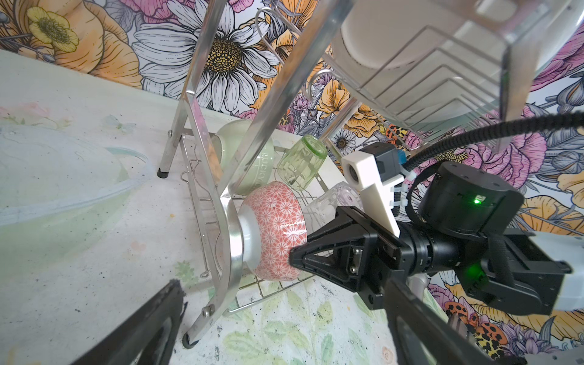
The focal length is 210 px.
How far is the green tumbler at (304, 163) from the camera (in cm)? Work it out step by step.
True span ≈ 7.2 cm
Endpoints: (288, 151), (316, 172)
Apparent span = √((316 − 288)² + (172 − 151)²) = 35 px
Distance from the camera = focal length × true span / apparent span = 210 × 7.2 / 35 = 43.2 cm
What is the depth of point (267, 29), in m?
0.513
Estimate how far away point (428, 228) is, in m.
0.235
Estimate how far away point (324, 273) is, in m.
0.219
